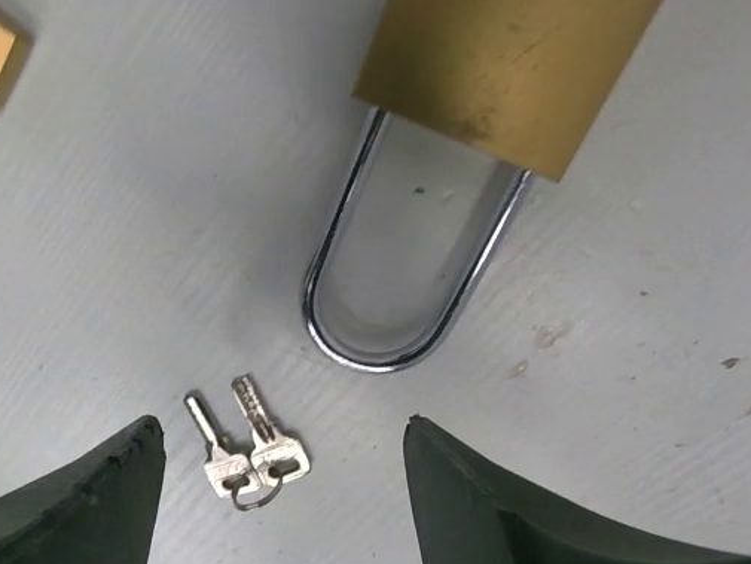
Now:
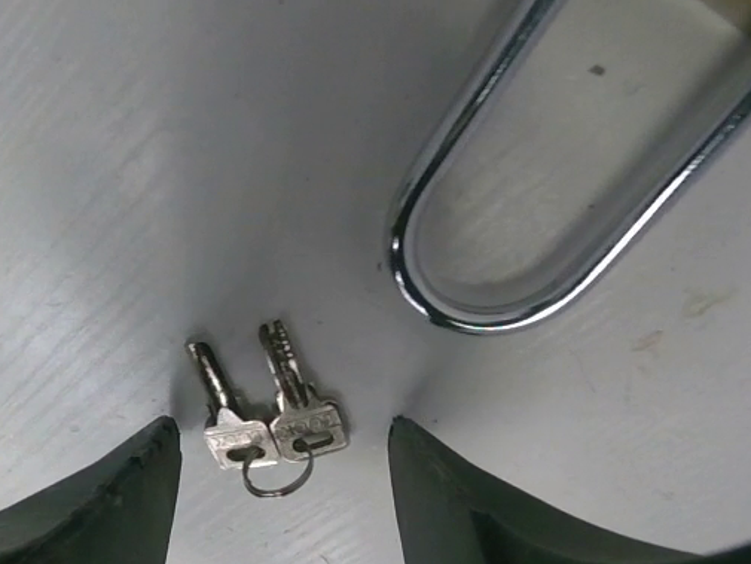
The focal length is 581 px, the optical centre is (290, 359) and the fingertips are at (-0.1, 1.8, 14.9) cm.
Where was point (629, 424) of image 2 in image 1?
[528, 439]
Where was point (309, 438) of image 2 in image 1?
[280, 466]
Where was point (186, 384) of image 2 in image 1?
[187, 430]
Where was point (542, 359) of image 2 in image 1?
[441, 391]
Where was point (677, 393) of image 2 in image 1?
[557, 409]
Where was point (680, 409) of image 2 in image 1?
[565, 423]
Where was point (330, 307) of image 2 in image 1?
[279, 364]
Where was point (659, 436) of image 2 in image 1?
[556, 447]
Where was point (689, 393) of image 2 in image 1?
[566, 408]
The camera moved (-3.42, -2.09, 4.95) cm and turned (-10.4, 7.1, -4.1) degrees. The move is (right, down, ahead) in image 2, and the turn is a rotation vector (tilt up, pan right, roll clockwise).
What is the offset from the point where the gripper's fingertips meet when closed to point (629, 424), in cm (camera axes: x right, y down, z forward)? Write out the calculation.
Same point in image 1: (528, 439)
Lens distortion: small
Without the rotation = (528, 439) rotated by (10.4, -7.1, 4.1) degrees = (443, 345)
Parallax in x = 443 - 629 = -186 px
Pixels from centre = 443 - 290 = 153 px
Depth = (focal length * move right - pixels from centre * move ahead) / parallax = (581 * (-3.42) - 153 * 4.95) / (-186) = (-1987.02 - 757.35) / (-186) = -2744.37 / (-186) = 14.8 cm
Right of the camera = (x - centre x) * depth / focal length = (629 - 290) * 14.8 / 581 = 8.6 cm
Down from the camera = (y - centre y) * depth / focal length = (424 - 359) * 14.8 / 581 = 1.7 cm
From the fingertips = (right, down, depth) - fingertips = (8.6, 1.7, 14.8) - (-0.1, 1.8, 14.9) = (8.7, -0.1, -0.1) cm
Between the fingers? no
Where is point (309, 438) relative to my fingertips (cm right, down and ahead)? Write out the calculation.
Same point in image 1: (280, 466)
Lens distortion: small
Without the rotation = (280, 466) rotated by (10.4, -7.1, 4.1) degrees = (204, 356)
Parallax in x = 204 - 309 = -105 px
Pixels from centre = 204 - 290 = -86 px
Depth = (focal length * move right - pixels from centre * move ahead) / parallax = (581 * (-3.42) - (-86) * 4.95) / (-105) = (-1987.02 - (-425.7)) / (-105) = -1561.32 / (-105) = 14.9 cm
Right of the camera = (x - centre x) * depth / focal length = (309 - 290) * 14.9 / 581 = 0.5 cm
Down from the camera = (y - centre y) * depth / focal length = (438 - 359) * 14.9 / 581 = 2.0 cm
From the fingertips = (right, down, depth) - fingertips = (0.5, 2.0, 14.9) - (-0.1, 1.8, 14.9) = (0.6, 0.2, 0.0) cm
Between the fingers? yes
